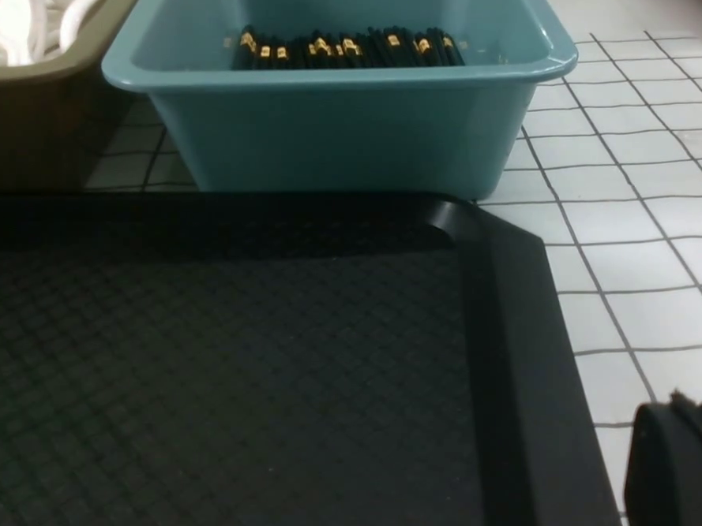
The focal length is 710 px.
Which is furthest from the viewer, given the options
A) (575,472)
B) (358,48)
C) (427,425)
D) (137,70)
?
(358,48)

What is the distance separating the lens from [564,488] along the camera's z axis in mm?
226

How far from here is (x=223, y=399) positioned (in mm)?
299

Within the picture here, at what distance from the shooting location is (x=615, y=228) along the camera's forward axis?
0.38 meters

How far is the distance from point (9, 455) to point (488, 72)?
0.843 ft

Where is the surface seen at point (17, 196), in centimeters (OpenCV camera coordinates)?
(-18.2, -3.6, 41.6)

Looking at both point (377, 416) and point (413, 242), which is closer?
point (377, 416)

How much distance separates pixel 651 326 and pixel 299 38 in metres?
0.39

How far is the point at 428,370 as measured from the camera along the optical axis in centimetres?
30.3

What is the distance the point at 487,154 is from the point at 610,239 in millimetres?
80

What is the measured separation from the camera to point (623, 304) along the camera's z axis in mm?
334

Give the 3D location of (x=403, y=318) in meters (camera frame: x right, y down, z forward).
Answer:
(0.024, 0.026, 0.330)

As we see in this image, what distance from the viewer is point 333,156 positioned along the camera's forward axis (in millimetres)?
381

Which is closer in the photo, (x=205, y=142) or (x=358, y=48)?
(x=205, y=142)

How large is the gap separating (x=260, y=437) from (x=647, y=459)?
0.21 m

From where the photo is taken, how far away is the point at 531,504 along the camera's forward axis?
223 mm

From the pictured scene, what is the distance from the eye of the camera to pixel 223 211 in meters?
0.40

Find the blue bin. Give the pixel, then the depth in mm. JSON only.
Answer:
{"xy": [328, 131], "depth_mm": 367}
